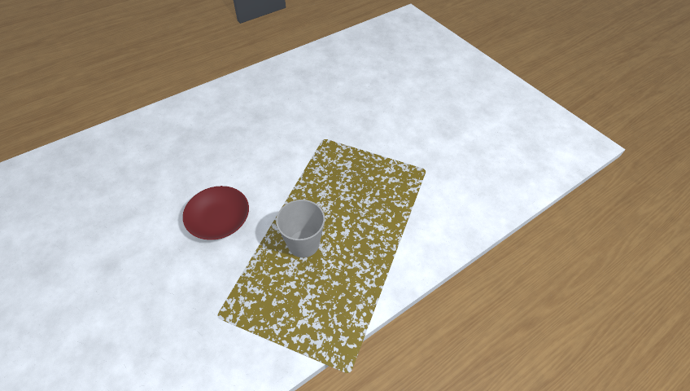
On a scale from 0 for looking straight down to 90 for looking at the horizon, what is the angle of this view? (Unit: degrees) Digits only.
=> 37
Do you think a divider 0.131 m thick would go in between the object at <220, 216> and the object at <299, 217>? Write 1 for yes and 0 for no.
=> 0
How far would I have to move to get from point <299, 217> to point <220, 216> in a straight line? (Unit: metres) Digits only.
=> 0.181
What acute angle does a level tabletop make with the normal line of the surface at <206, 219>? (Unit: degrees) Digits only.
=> 90
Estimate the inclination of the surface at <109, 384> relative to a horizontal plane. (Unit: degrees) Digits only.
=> 0
